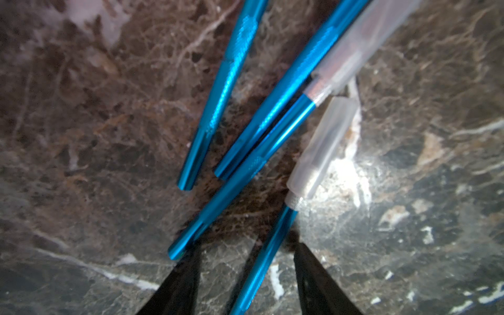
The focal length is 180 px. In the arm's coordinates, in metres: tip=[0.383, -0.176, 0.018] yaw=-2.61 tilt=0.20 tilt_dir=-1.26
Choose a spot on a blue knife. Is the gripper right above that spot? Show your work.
Blue knife: pixel (262, 261)
Going straight down, the gripper lands at: (247, 247)
Gap right in the picture ~ 0.008 m
Gap up in the picture ~ -0.002 m
Picture right, in the arm's axes = (cos(yaw), sin(yaw)) = (cos(-2.61), sin(-2.61)) = (-0.862, -0.507)
Picture up, in the arm's axes = (-sin(yaw), cos(yaw)) = (0.507, -0.862)
Move = gap right * picture right + gap up * picture up = 0.008 * (-0.862, -0.507) + (-0.002) * (0.507, -0.862) = (-0.008, -0.002) m
Goal = tip + move = (0.383, -0.176) + (-0.008, -0.002) = (0.375, -0.178) m
Distance to move = sqrt((-0.008)**2 + (-0.002)**2) = 0.008 m
Lined up (within 0.02 m)? 0.008 < 0.02, so yes
